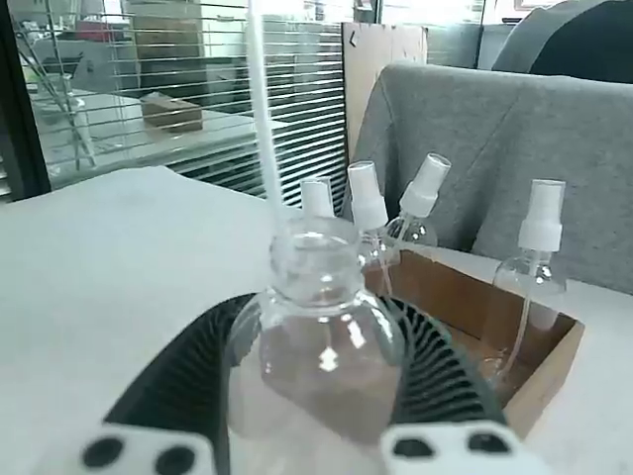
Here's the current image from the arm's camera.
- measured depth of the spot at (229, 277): 19 inches
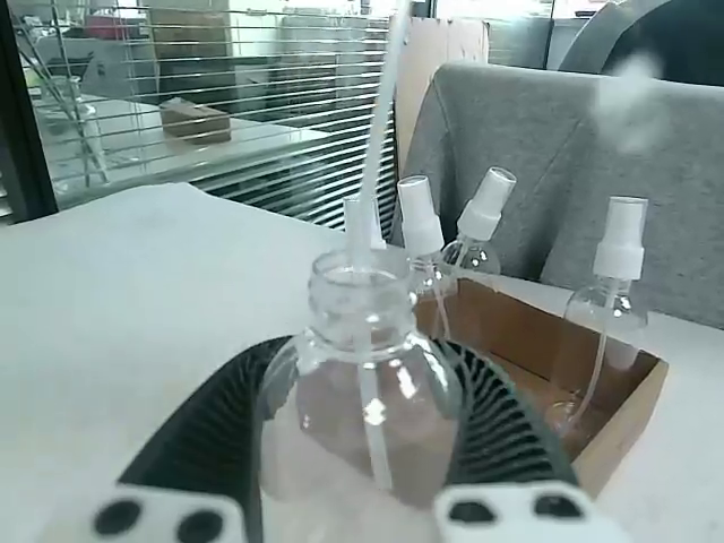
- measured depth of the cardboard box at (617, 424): 11 inches
